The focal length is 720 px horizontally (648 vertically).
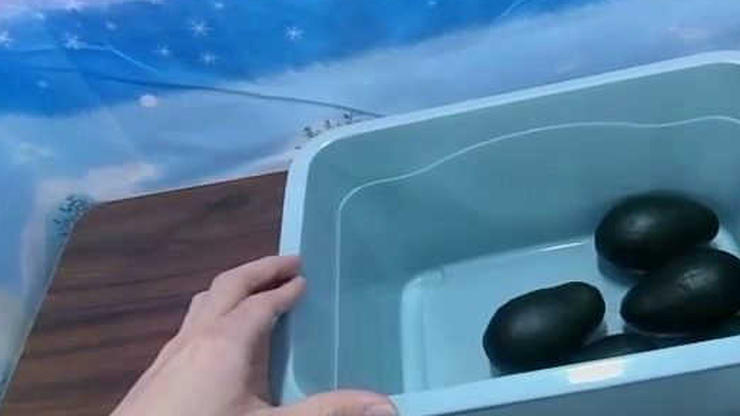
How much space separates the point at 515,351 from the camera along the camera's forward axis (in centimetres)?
47.7

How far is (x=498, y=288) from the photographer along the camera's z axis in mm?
567

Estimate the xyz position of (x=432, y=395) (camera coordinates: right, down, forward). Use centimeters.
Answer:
(2.9, 9.6, 33.4)

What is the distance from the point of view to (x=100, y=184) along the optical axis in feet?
2.512

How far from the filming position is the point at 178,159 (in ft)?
2.409

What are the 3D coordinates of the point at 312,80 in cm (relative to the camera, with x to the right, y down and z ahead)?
(-5.0, -12.9, 65.8)

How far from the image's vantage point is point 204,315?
1.138 ft

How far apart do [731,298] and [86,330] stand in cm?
53.1

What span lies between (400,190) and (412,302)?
0.101 meters

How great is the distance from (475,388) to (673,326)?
0.208 meters

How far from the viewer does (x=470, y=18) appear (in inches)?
23.89

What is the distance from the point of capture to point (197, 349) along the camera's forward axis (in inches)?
12.44

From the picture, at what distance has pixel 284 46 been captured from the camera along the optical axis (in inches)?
24.73

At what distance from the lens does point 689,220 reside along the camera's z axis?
50.0 centimetres

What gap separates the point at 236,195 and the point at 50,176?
0.186 m

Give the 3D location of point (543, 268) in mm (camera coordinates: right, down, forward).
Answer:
(140, 54, 568)
